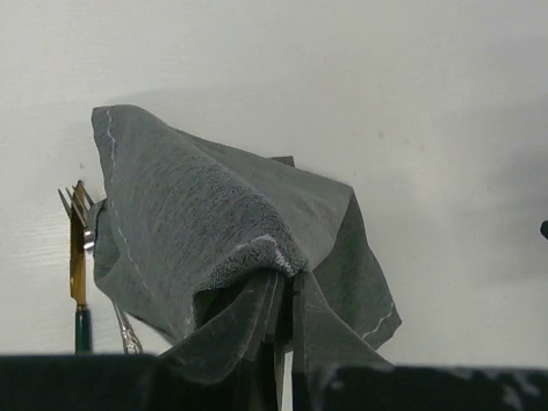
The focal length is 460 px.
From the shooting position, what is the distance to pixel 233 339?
8.6 centimetres

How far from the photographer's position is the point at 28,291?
411 mm

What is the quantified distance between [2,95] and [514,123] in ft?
1.70

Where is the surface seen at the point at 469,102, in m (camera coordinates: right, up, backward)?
(0.214, 0.113, -0.492)

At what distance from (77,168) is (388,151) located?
304 mm

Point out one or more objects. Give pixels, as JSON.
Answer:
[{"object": "cloth", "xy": [218, 222]}]

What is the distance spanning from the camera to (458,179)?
48.4cm

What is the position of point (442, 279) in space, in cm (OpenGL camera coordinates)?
(18.0, -7.9, -47.5)

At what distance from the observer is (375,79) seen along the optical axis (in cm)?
47.8

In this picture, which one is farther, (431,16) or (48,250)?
(431,16)

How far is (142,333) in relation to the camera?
1.393 ft

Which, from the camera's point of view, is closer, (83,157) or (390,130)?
(83,157)

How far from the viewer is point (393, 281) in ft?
1.53

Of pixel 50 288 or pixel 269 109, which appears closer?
pixel 50 288

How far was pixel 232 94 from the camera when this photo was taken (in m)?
0.46

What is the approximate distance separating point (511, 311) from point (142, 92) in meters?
0.45

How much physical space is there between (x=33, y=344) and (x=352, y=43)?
421mm

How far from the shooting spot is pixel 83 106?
1.417ft
